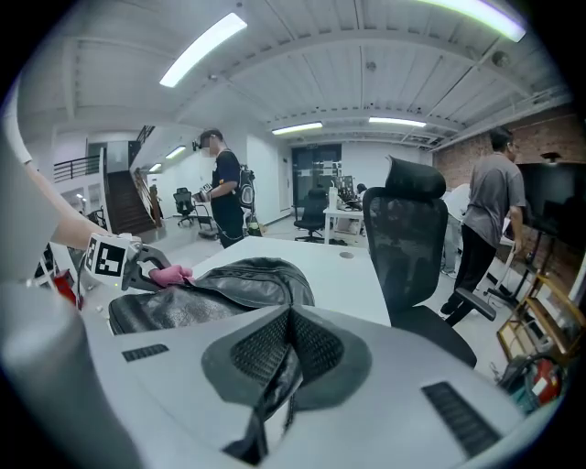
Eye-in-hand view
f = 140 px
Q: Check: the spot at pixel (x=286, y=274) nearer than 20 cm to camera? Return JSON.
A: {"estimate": false}
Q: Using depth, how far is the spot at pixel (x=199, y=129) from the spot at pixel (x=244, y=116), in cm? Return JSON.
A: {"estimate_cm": 114.2}
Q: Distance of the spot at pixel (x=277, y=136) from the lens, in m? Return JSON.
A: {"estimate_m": 3.660}
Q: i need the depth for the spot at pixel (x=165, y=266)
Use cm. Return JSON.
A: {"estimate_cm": 24.5}
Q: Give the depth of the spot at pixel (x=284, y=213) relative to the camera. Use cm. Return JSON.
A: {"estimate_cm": 466.8}
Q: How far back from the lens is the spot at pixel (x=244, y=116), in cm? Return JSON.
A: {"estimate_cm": 251.7}
